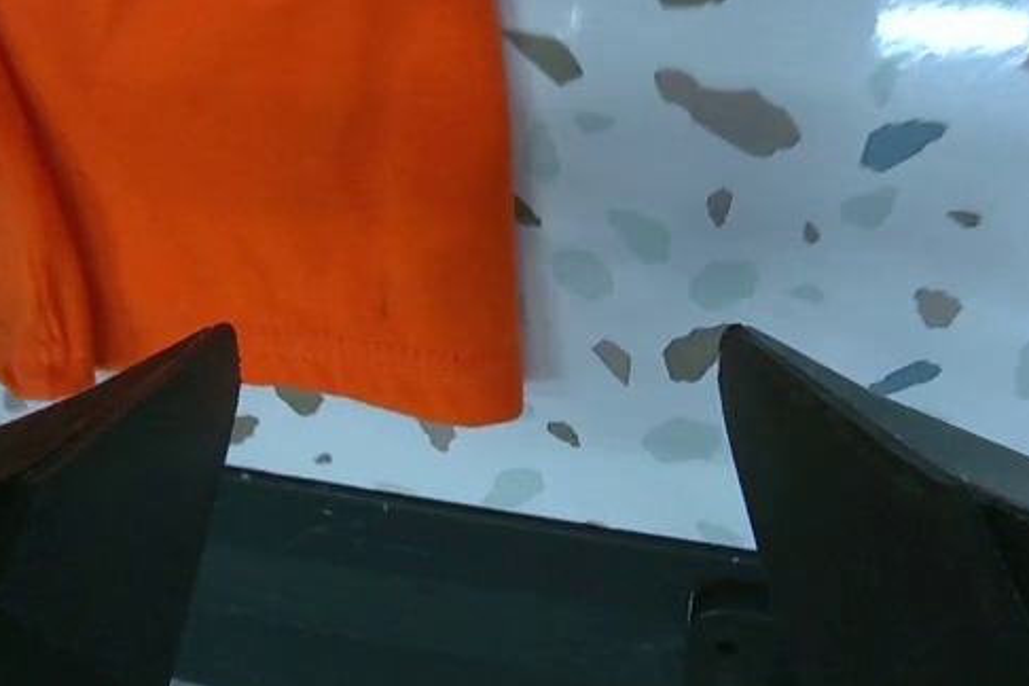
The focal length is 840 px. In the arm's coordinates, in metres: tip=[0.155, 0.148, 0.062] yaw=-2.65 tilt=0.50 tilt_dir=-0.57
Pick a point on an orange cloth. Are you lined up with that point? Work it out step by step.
Orange cloth: pixel (145, 41)
Spot straight below the gripper: (535, 231)
Offset right in the image ≈ -0.091 m
Offset up in the image ≈ 0.041 m
Image right, in the arm's axes = (cos(yaw), sin(yaw)) = (cos(-2.65), sin(-2.65)) = (-0.882, -0.472)
Image up, in the arm's axes = (-sin(yaw), cos(yaw)) = (0.472, -0.882)
Move = offset right × image right + offset up × image up = -0.091 × (-0.882, -0.472) + 0.041 × (0.472, -0.882) = (0.100, 0.007) m
New position = tip + move = (0.155, 0.148) + (0.100, 0.007) = (0.255, 0.155) m
Length of the move = √(0.100² + 0.007²) = 0.100 m
Lined up (within 0.02 m)? 0.100 ≥ 0.02, so no
